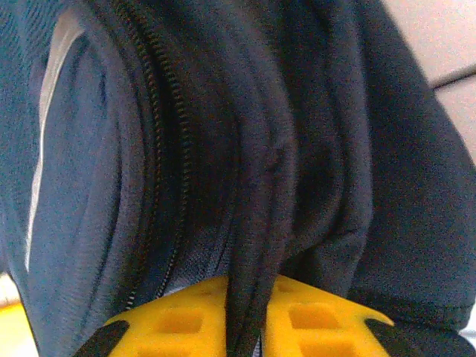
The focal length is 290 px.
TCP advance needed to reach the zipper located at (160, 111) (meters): 0.012
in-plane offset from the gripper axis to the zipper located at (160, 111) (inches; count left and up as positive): [0.9, 2.1]
